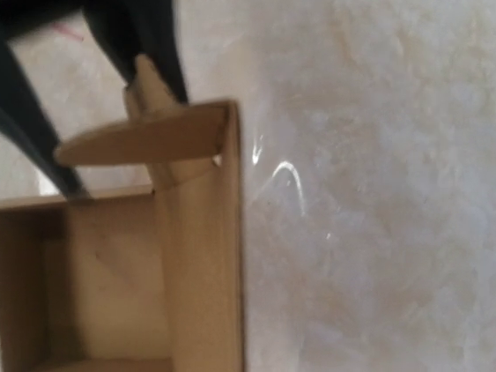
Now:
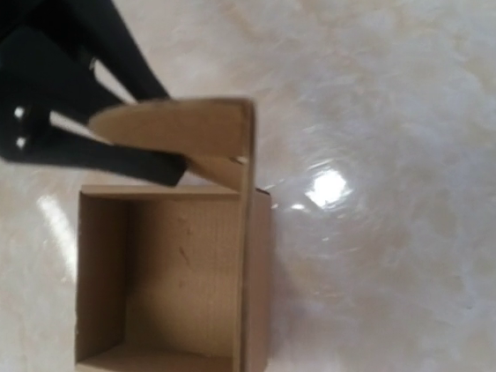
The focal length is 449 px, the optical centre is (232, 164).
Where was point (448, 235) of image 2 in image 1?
[464, 310]
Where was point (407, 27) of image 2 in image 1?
[491, 111]
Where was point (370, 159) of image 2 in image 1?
[422, 220]
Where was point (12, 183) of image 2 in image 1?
[60, 115]
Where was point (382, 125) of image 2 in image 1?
[442, 193]
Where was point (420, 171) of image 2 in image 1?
[460, 246]
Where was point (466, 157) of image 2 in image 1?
out of view
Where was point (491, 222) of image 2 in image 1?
out of view
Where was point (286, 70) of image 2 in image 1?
[374, 108]
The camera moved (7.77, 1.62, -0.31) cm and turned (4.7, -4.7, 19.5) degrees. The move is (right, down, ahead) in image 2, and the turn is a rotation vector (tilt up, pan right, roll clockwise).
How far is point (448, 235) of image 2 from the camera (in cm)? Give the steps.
Same point in image 1: (464, 310)
Lens distortion: too large to triangulate
Depth ≈ 27.2 cm
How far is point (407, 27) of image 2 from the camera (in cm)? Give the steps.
Same point in image 1: (491, 111)
Lens distortion: too large to triangulate
Depth ≈ 31.6 cm
